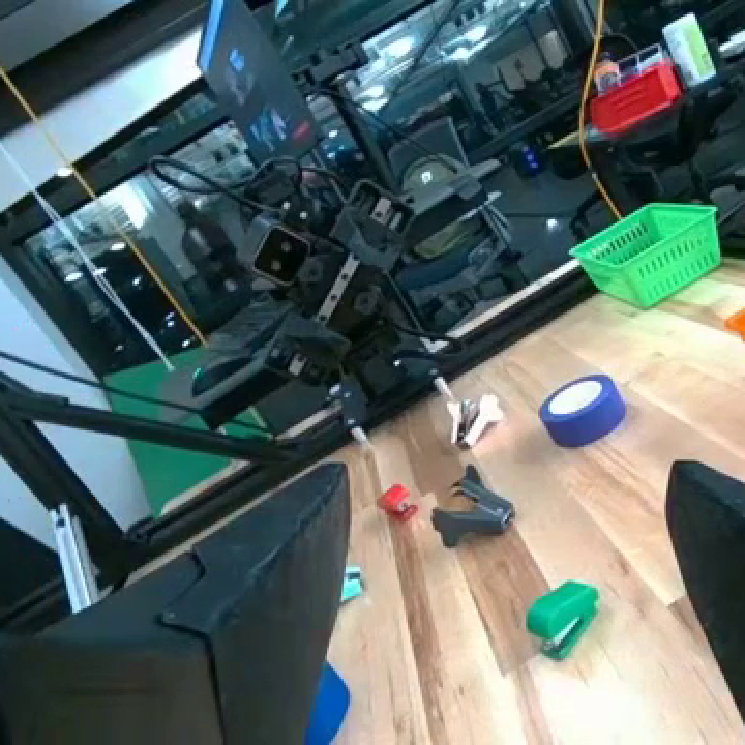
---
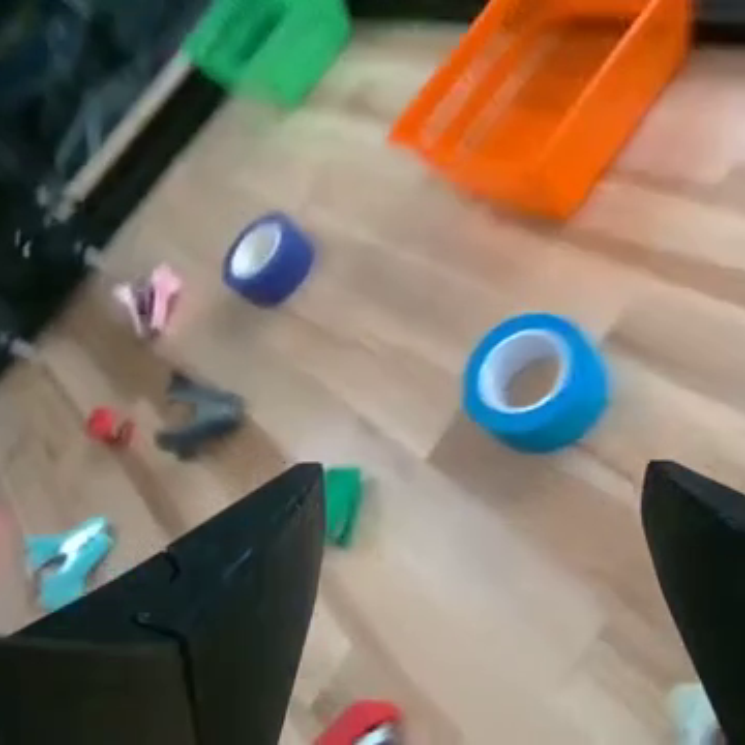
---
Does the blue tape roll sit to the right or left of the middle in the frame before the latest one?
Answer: right
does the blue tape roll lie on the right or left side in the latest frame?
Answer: right
